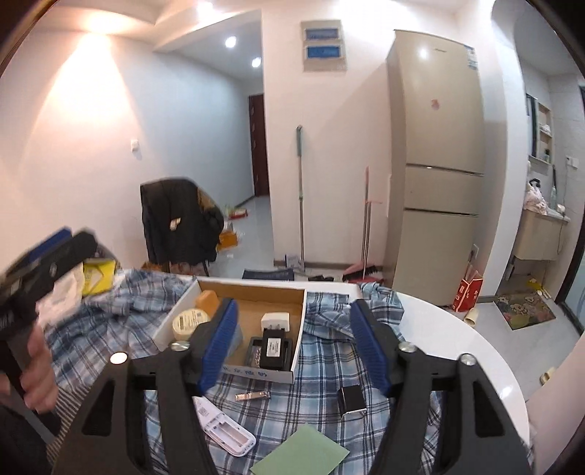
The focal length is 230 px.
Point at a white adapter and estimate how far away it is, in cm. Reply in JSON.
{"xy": [274, 320], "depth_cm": 34.9}
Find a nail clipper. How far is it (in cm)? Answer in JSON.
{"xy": [253, 395], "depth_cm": 25.8}
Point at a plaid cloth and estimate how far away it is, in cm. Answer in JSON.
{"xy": [321, 373], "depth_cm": 29.4}
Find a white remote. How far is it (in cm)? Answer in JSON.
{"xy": [222, 430], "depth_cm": 20.1}
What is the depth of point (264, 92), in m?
1.45
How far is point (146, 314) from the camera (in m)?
0.41
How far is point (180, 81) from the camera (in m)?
1.96
